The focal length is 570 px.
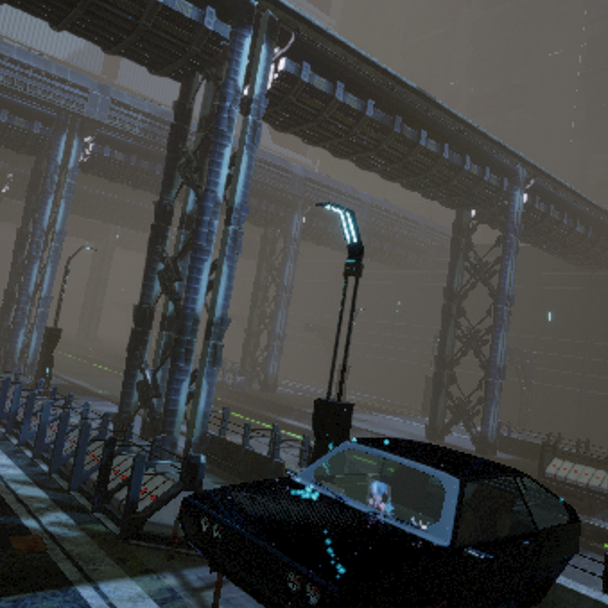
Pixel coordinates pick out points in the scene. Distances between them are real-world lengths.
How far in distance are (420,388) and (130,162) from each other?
83.7 feet

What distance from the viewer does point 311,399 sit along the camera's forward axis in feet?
117

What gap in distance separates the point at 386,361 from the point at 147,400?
3150 cm

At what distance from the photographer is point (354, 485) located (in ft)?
23.2

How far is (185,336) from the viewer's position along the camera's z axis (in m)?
14.2

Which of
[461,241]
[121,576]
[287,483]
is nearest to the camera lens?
[287,483]

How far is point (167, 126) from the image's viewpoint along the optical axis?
29.1 m

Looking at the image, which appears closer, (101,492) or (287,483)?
(287,483)

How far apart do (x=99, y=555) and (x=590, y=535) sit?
13.8m

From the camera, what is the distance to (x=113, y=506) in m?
10.0

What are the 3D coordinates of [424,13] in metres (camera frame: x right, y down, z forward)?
(14.82, -35.60, 67.76)

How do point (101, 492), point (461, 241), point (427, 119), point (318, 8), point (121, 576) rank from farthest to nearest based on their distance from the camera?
point (318, 8)
point (461, 241)
point (427, 119)
point (101, 492)
point (121, 576)

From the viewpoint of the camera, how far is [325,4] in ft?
226

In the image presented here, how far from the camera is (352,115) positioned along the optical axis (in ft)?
58.2

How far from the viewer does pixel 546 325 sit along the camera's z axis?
1389 inches

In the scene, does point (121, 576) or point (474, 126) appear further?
point (474, 126)

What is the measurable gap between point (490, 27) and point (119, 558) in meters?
61.3

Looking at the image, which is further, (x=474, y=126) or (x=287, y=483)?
(x=474, y=126)

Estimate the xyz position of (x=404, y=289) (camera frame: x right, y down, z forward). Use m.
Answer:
(7.95, -1.23, 44.39)

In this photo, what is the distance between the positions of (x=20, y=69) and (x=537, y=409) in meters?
32.8

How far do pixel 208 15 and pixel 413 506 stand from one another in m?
12.5

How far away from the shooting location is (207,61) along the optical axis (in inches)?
590

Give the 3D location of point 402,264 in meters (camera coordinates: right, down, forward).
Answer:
(7.52, -3.07, 42.67)
